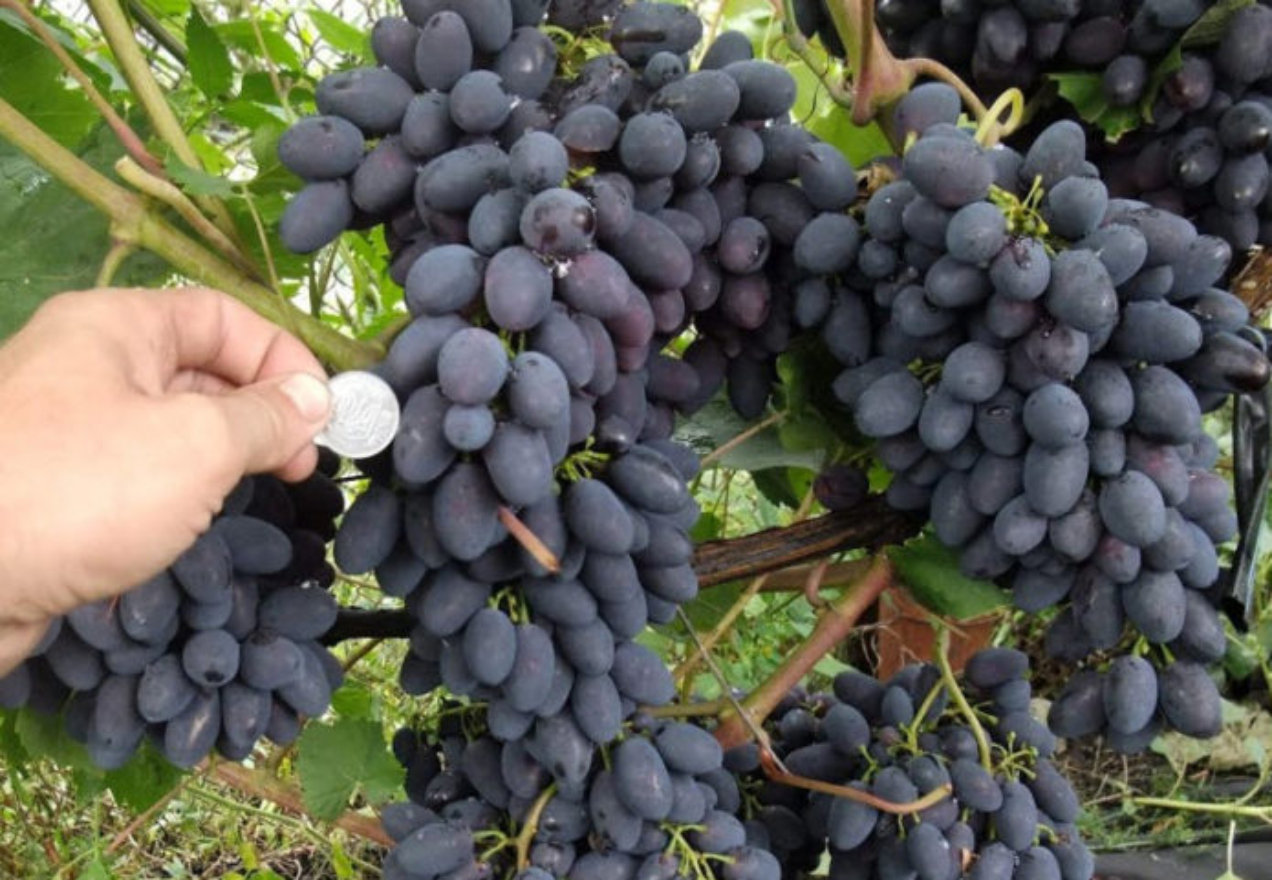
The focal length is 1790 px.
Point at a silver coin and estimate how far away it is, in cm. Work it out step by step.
Location: (359, 416)
Endpoints: (352, 458), (368, 374)
Size in the image = √((368 - 352)² + (458 - 374)²) = 86 px
Actual size ≈ 2.5 cm
Depth = focal length × actual size / size in the image = 1790 × 2.5 / 86 = 52.0 cm
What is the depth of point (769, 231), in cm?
59.6
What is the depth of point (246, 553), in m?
0.56
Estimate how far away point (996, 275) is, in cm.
54.4
